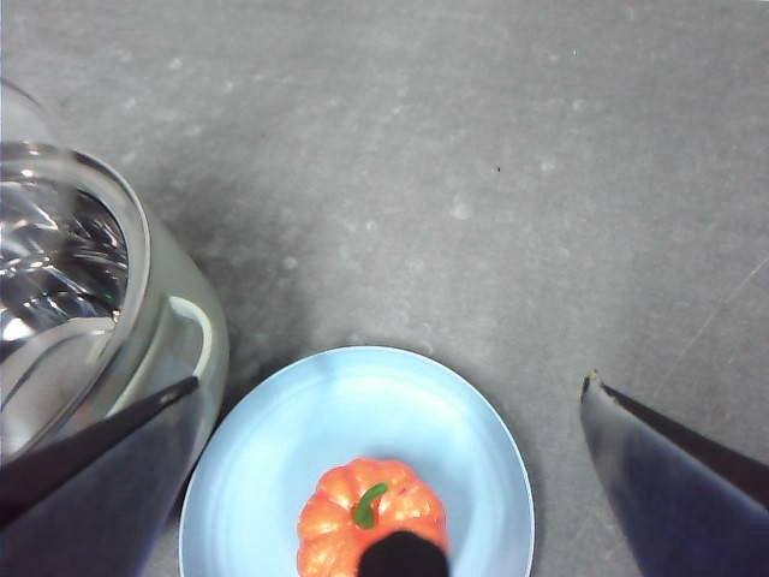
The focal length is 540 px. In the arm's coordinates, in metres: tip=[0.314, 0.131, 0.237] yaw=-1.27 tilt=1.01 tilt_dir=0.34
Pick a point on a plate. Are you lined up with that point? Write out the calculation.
Plate: pixel (276, 481)
Spot straight below the gripper: (410, 540)
Gap right in the picture ≈ -0.084 m
Gap up in the picture ≈ 0.045 m
Picture right, in the arm's axes = (cos(yaw), sin(yaw)) = (cos(-1.27), sin(-1.27)) = (0.296, -0.955)
Picture up, in the arm's axes = (-sin(yaw), cos(yaw)) = (0.955, 0.296)
Move = gap right × picture right + gap up × picture up = -0.084 × (0.296, -0.955) + 0.045 × (0.955, 0.296) = (0.018, 0.094) m
New position = tip + move = (0.314, 0.131) + (0.018, 0.094) = (0.332, 0.225) m
Length of the move = √(0.018² + 0.094²) = 0.096 m
Lined up (within 0.02 m)? 0.096 ≥ 0.02, so no
